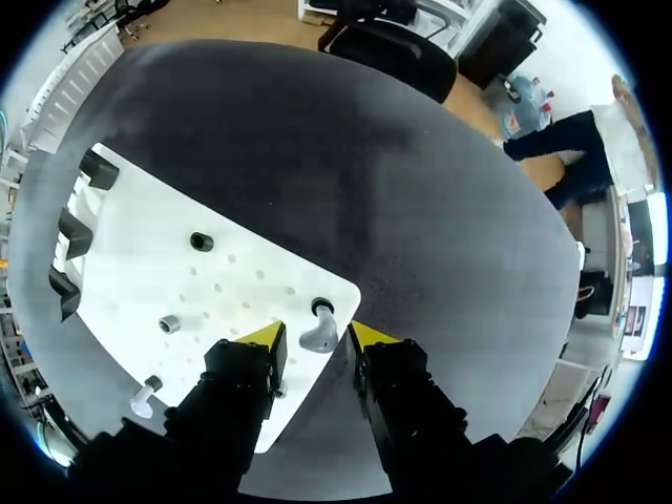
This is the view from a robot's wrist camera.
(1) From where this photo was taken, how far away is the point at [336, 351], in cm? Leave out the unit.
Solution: 13.2
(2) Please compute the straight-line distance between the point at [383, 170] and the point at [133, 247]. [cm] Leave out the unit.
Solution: 19.0
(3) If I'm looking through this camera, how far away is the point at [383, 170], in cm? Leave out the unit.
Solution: 14.6
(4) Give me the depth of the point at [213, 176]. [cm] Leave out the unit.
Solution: 13.6
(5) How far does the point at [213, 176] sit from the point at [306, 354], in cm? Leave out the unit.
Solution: 13.2
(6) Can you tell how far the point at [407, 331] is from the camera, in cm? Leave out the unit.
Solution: 13.7
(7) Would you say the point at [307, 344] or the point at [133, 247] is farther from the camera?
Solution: point at [133, 247]
